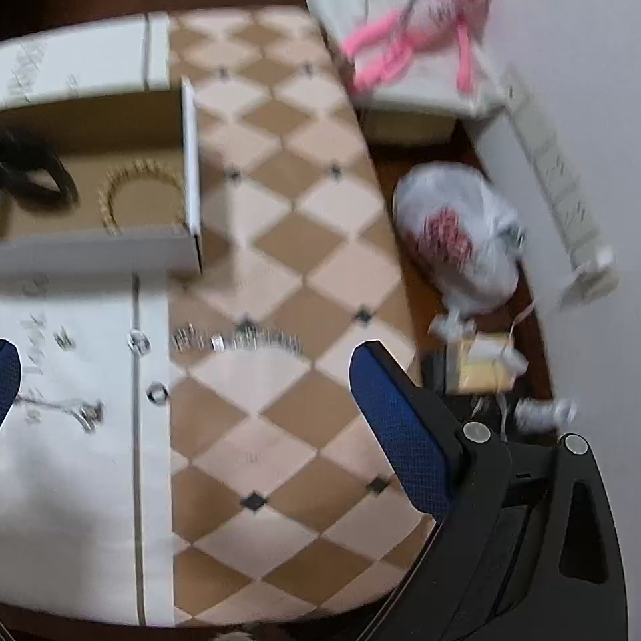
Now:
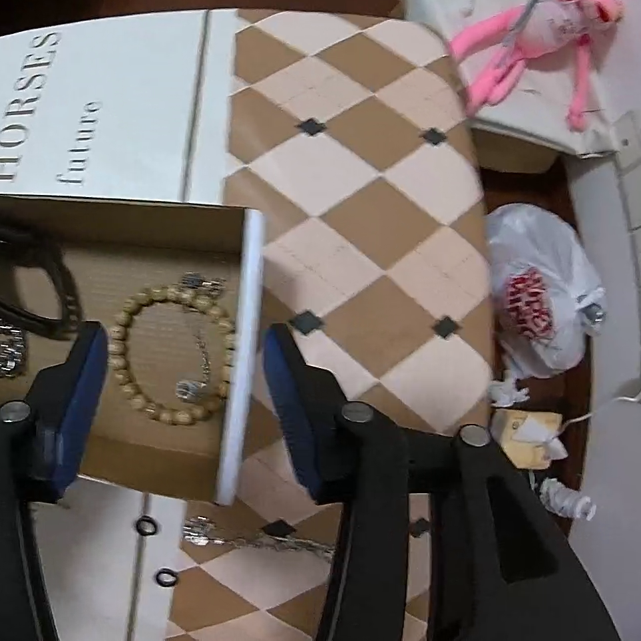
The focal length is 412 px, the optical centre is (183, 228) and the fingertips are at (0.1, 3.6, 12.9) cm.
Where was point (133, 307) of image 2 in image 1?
[113, 179]
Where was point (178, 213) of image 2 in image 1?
[142, 99]
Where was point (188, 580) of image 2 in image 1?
[180, 394]
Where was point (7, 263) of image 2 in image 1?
[19, 170]
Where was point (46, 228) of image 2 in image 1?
[49, 139]
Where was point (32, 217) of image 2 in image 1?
[39, 130]
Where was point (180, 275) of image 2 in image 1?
[144, 156]
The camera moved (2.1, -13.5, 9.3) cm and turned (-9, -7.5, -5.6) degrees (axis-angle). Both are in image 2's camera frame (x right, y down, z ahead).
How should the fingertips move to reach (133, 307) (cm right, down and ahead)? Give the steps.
Same point in image 1: (113, 179)
Lens distortion: small
Corrected for the turn = (113, 179) rotated by (9, 7.5, 5.6) degrees = (175, 108)
Disparity in y = 108 − 307 = -199 px
Pixels from centre = 108 − 228 = -120 px
Depth = (focal length × move down − pixels from centre × move ahead) / disparity = (412 × (-13.5) − (-120) × 9.3) / (-199) = (-5562 − (-1116)) / (-199) = -4446 / (-199) = 22.3 cm
Right of the camera ≈ -2.8 cm
Down from the camera ≈ 4.4 cm
Offset = (right, down, depth) − fingertips = (-2.8, 4.4, 22.3) − (0.1, 3.6, 12.9) = (-2.9, 0.8, 9.4) cm
Would closing now pinch that exact spot? no
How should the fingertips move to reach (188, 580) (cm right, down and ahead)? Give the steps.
Same point in image 1: (180, 394)
Lens distortion: too large to triangulate
Depth ≈ 17.2 cm
Right of the camera ≈ 0.3 cm
Down from the camera ≈ 20.2 cm
Offset = (right, down, depth) − fingertips = (0.3, 20.2, 17.2) − (0.1, 3.6, 12.9) = (0.2, 16.6, 4.3) cm
Would closing now pinch that exact spot? no
